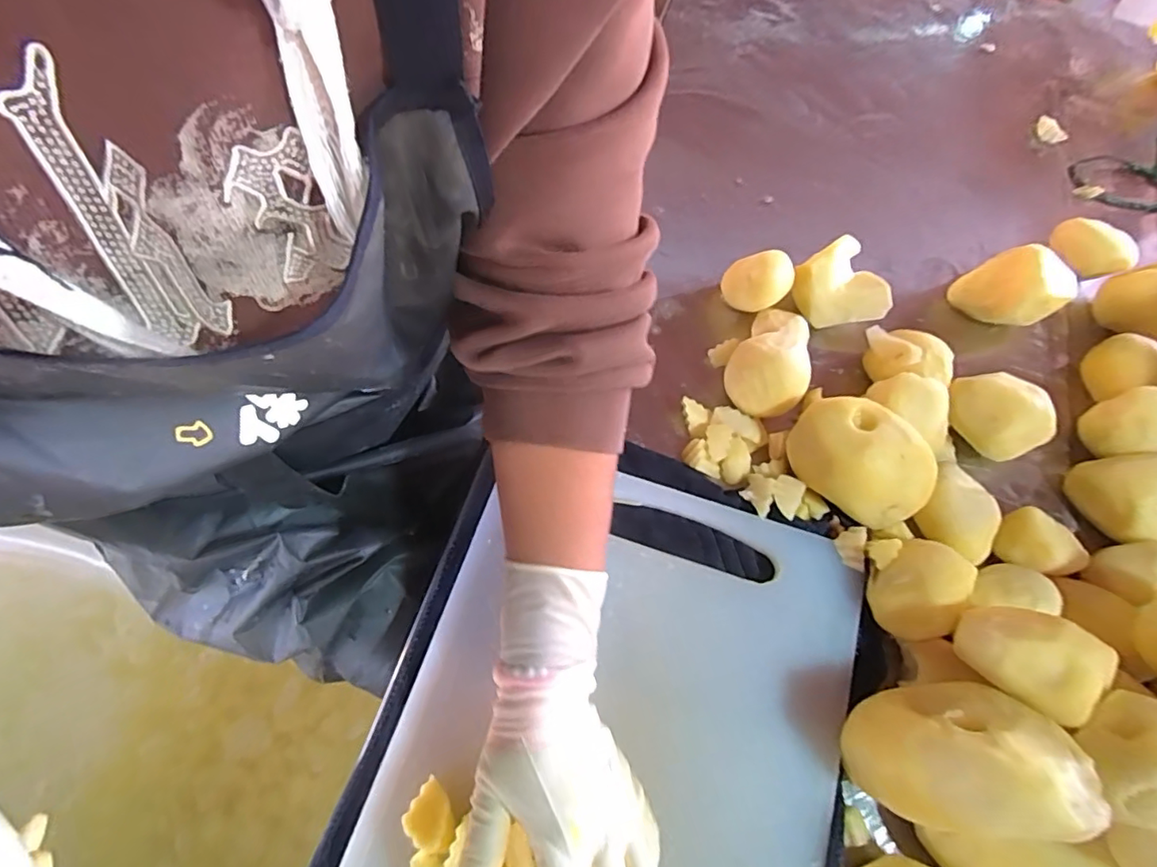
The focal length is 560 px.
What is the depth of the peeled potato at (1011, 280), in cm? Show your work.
Edge pixels: (966, 316), (1063, 261)
True size ≈ 9.7 cm
Size in pixels = √((1063 − 966)² + (316 − 261)²) = 112 px
Depth = focal length × true size ÷ size in pixels = 560 × 9.7 ÷ 112 = 48.5 cm
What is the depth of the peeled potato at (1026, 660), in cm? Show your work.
Edge pixels: (962, 613), (1103, 695)
True size ≈ 9.5 cm
Size in pixels = √((1103 − 962)² + (695 − 613)²) = 163 px
Depth = focal length × true size ÷ size in pixels = 560 × 9.5 ÷ 163 = 32.6 cm
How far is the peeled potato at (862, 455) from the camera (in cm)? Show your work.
Edge pixels: (801, 414), (925, 505)
True size ≈ 11.3 cm
Size in pixels = √((925 − 801)² + (505 − 414)²) = 154 px
Depth = focal length × true size ÷ size in pixels = 560 × 11.3 ÷ 154 = 41.1 cm
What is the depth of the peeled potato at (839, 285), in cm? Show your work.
Edge pixels: (825, 246), (877, 320)
True size ≈ 7.8 cm
Size in pixels = √((877 − 825)² + (320 − 246)²) = 90 px
Depth = focal length × true size ÷ size in pixels = 560 × 7.8 ÷ 90 = 48.5 cm
